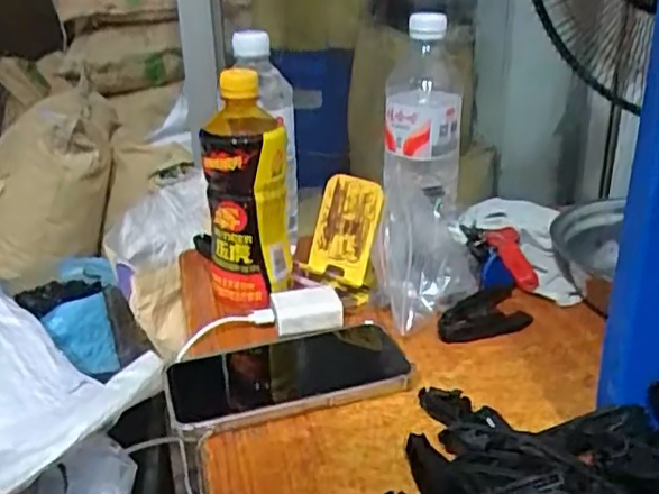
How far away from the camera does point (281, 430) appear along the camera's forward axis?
0.456m

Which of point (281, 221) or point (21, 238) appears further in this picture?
point (21, 238)

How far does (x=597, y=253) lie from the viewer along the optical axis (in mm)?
674

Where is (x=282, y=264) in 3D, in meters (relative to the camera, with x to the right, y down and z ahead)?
(-0.040, 0.015, 0.603)

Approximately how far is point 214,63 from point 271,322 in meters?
0.835

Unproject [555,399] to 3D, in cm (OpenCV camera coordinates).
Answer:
(15.6, 10.5, 48.8)

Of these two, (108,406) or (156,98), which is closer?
(108,406)

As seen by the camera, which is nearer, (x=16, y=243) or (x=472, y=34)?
(x=16, y=243)

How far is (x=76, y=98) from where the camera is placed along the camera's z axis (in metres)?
1.554

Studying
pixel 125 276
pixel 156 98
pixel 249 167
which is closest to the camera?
pixel 249 167

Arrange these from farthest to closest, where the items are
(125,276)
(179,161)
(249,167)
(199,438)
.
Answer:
(179,161) → (125,276) → (249,167) → (199,438)

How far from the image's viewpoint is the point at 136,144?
1.397 m

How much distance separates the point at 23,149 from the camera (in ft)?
4.629

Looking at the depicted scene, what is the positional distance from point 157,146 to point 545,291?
38.33 inches

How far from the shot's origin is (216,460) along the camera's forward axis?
1.413 feet

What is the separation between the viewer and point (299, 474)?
1.378 ft

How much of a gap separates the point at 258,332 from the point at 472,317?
0.556 ft

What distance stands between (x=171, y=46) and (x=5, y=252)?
70.8 cm

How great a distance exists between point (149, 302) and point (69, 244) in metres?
0.754

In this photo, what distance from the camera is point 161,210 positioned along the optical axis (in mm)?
977

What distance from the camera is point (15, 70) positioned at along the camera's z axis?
1985 millimetres

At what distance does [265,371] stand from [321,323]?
0.117m

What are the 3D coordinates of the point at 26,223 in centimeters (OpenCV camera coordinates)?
(-59.2, -4.5, 140.0)
